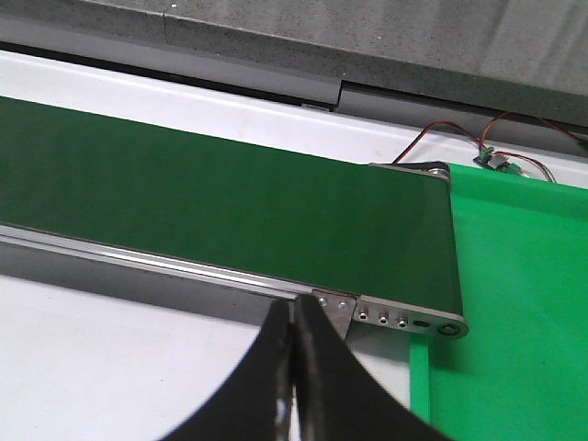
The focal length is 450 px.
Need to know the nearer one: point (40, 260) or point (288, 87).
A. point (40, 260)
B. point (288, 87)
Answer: A. point (40, 260)
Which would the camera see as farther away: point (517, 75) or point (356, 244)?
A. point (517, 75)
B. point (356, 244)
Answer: A. point (517, 75)
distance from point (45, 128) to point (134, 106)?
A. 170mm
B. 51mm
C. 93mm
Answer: A. 170mm
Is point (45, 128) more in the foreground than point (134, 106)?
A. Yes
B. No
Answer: A. Yes
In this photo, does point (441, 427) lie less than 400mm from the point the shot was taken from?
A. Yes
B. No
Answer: A. Yes
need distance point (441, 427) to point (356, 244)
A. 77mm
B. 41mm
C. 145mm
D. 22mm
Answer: C. 145mm
